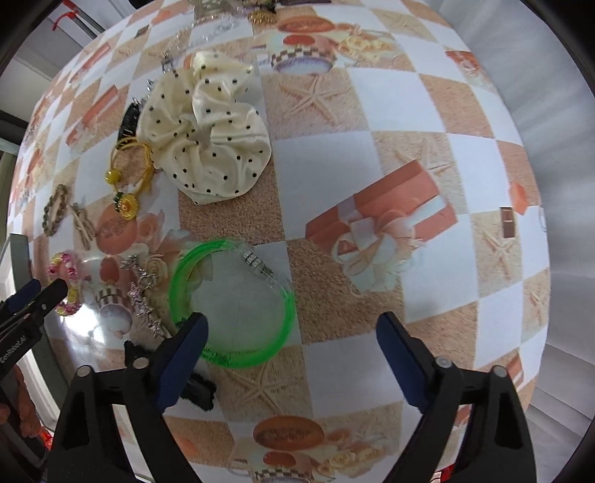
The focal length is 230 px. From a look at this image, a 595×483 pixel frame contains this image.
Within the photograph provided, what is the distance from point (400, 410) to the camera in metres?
0.129

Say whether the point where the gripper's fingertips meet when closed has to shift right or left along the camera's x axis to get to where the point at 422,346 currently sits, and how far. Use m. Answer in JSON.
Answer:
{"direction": "right", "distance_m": 0.051}

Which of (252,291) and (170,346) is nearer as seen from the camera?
(170,346)

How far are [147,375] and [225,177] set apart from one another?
0.108 meters

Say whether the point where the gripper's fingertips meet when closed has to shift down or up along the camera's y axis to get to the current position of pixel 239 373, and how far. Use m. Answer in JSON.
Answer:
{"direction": "down", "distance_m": 0.043}

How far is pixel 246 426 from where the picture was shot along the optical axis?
0.135 meters

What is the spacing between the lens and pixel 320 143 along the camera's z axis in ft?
0.435

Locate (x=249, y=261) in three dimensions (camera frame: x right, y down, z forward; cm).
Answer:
(-2.5, 0.4, 13.5)

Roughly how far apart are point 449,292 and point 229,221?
0.153 m

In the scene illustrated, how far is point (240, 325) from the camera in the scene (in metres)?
0.135

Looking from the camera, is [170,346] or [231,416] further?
[231,416]

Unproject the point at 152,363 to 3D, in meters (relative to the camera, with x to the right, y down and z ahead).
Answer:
(-0.051, 0.040, 0.066)

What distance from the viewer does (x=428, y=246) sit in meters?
0.130

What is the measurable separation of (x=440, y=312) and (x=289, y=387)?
11.4 centimetres

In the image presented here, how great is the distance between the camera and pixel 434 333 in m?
0.129

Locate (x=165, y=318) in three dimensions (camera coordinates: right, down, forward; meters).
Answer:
(-0.088, 0.045, 0.137)

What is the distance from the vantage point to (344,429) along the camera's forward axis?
0.131 meters

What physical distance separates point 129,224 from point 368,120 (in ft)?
0.609

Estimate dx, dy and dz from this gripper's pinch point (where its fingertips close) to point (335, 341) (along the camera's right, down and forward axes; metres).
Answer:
(0.026, 0.017, 0.003)

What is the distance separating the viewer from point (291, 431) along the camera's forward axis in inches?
5.24

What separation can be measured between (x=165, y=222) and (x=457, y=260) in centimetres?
20.2

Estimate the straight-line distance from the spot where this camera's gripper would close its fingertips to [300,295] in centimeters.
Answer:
1.3

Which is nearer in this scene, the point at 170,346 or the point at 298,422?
the point at 170,346

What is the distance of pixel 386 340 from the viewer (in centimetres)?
9.5

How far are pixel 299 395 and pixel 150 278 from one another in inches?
5.11
